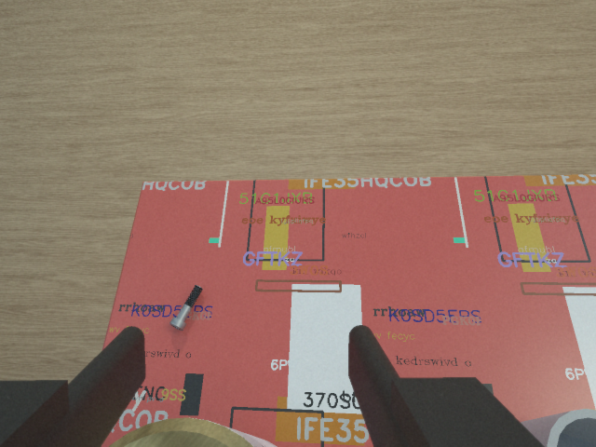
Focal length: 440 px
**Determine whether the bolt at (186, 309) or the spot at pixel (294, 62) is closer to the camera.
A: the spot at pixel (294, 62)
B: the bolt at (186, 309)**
B

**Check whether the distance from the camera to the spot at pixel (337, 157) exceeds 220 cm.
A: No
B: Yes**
A

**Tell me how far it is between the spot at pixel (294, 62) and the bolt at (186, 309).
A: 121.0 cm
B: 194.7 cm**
A

